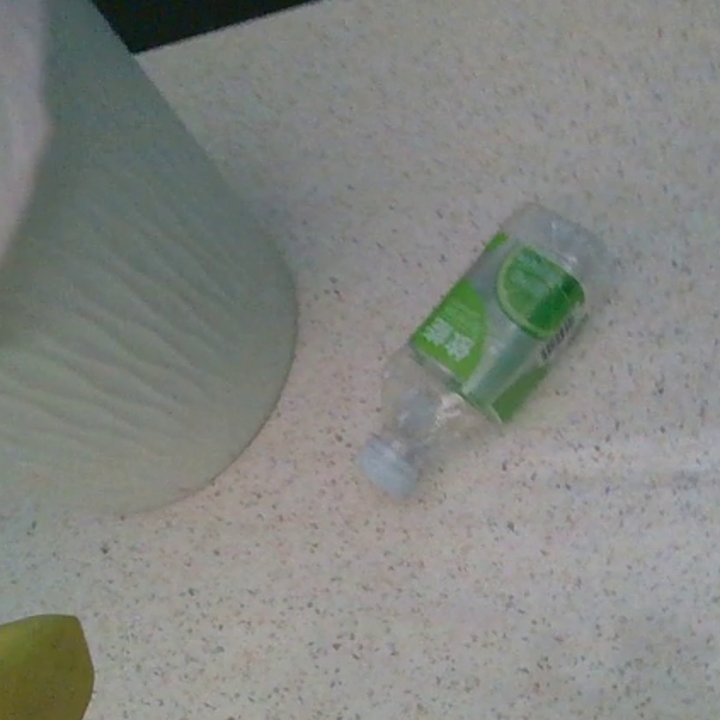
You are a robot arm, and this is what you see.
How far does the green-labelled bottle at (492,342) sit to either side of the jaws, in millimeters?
Right by 38 millimeters
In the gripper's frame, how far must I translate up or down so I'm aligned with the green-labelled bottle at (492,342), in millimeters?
Down by 42 millimeters
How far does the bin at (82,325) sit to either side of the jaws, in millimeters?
Left by 126 millimeters
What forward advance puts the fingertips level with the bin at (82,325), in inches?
Approximately 6.7 inches
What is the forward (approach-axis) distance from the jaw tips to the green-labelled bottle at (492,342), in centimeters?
Approximately 22.5 centimeters
